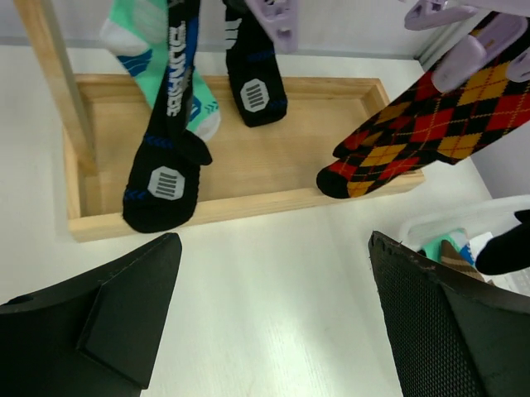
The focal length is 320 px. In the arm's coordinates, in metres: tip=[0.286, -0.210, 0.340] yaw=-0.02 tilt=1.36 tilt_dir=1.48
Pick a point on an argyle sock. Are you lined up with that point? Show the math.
Argyle sock: pixel (457, 123)
Spot straight below the gripper: (195, 320)
Offset right in the picture ~ 0.193 m
Offset up in the picture ~ 0.148 m
Picture right, in the arm's axes = (cos(yaw), sin(yaw)) = (cos(-0.02), sin(-0.02)) = (1.000, -0.020)
Picture up, in the arm's axes = (-sin(yaw), cos(yaw)) = (0.020, 1.000)
Move = offset right * picture right + offset up * picture up = 0.193 * (1.000, -0.020) + 0.148 * (0.020, 1.000) = (0.196, 0.144) m
New position = tip + move = (0.286, -0.210) + (0.196, 0.144) = (0.482, -0.066) m
Distance to move = sqrt(0.196**2 + 0.144**2) = 0.243 m
Lined up (within 0.02 m)? 0.243 >= 0.02, so no
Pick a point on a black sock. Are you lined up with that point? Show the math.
Black sock: pixel (257, 84)
Spot straight below the gripper: (195, 320)
Offset right in the picture ~ 0.054 m
Offset up in the picture ~ 0.363 m
Picture right, in the arm's axes = (cos(yaw), sin(yaw)) = (cos(-0.02), sin(-0.02)) = (1.000, -0.020)
Picture up, in the arm's axes = (-sin(yaw), cos(yaw)) = (0.020, 1.000)
Move = offset right * picture right + offset up * picture up = 0.054 * (1.000, -0.020) + 0.363 * (0.020, 1.000) = (0.061, 0.362) m
New position = tip + move = (0.286, -0.210) + (0.061, 0.362) = (0.347, 0.152) m
Distance to move = sqrt(0.061**2 + 0.362**2) = 0.367 m
Lined up (within 0.02 m)? 0.367 >= 0.02, so no
